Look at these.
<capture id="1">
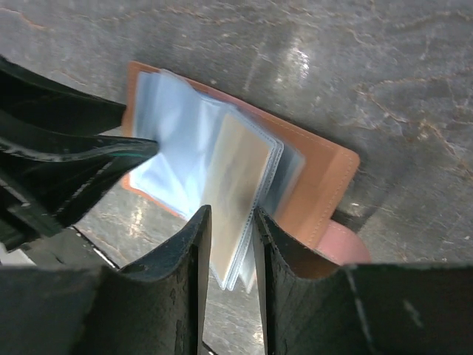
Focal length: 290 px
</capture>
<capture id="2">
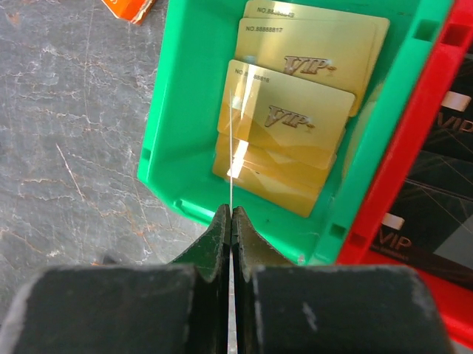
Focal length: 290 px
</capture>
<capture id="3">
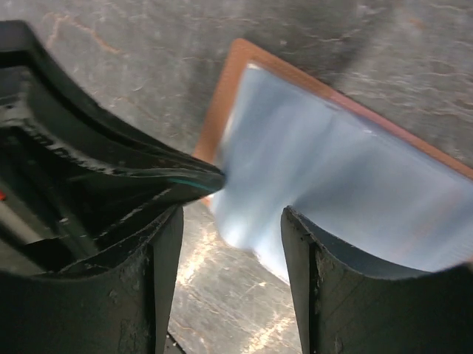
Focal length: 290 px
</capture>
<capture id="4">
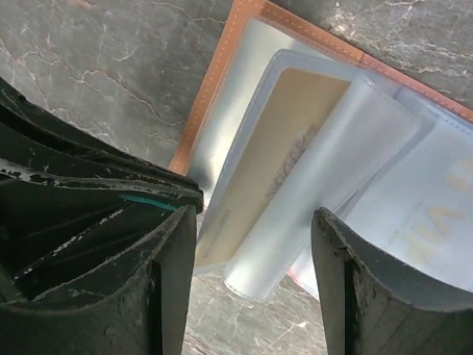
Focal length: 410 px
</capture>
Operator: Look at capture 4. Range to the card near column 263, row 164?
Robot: 14.9 centimeters.
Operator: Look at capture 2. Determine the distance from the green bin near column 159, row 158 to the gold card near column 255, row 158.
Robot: 7.5 centimeters.
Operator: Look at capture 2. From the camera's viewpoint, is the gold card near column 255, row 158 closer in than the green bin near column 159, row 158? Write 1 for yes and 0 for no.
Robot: 0
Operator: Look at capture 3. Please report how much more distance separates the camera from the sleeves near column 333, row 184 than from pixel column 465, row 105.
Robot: 3.6 centimeters.
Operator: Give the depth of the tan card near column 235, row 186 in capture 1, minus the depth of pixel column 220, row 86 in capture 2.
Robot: -4.2 centimeters.
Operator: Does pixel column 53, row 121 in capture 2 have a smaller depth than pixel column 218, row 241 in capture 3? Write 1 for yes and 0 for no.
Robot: 0
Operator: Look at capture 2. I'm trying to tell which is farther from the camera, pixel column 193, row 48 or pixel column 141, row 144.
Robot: Pixel column 141, row 144.
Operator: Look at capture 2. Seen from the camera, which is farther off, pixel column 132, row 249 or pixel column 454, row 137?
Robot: Pixel column 132, row 249.
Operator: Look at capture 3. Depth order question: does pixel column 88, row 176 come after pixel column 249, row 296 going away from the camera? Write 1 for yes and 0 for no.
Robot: 0
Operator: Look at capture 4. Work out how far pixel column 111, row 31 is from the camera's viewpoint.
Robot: 21.7 centimeters.
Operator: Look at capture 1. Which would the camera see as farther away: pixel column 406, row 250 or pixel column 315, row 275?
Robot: Pixel column 406, row 250.
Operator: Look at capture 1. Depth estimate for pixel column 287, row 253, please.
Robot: 8.6 centimeters.
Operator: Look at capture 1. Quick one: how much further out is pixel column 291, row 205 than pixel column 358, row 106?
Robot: 2.5 centimeters.
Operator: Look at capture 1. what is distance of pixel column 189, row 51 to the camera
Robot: 18.2 centimeters.
